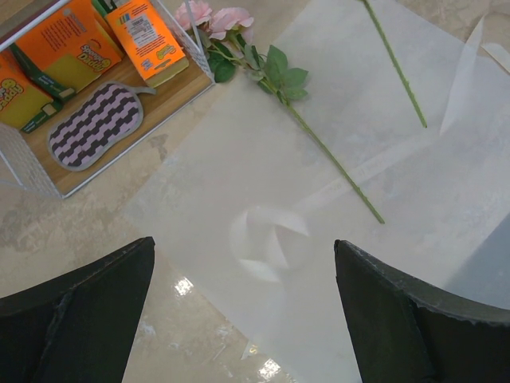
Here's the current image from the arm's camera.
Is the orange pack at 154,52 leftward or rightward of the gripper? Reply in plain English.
From the hand's current position, the orange pack at 154,52 is to the left.
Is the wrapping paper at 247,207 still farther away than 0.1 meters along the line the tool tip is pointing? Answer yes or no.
yes
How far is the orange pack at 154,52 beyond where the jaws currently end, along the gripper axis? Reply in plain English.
Projected onto the approach axis, the distance from the fingertips to the orange pack at 154,52 comes to 37.5 centimeters.
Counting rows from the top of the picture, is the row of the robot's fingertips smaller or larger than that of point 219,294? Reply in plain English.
The row number is smaller for the robot's fingertips.
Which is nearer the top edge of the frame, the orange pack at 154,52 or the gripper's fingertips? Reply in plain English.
The orange pack at 154,52 is closer to the top edge than the gripper's fingertips.
